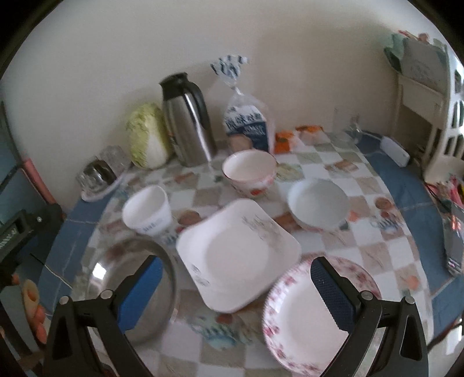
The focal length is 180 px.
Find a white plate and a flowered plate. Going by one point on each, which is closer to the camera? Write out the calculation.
White plate: pixel (234, 254), depth ≈ 29.6 cm
Flowered plate: pixel (303, 337), depth ≈ 18.2 cm
Depths: 18.2 < 29.6
Answer: flowered plate
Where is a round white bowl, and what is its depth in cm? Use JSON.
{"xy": [318, 203], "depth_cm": 31.0}
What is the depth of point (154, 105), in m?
0.440
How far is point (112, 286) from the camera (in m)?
0.280
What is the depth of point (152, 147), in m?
0.476
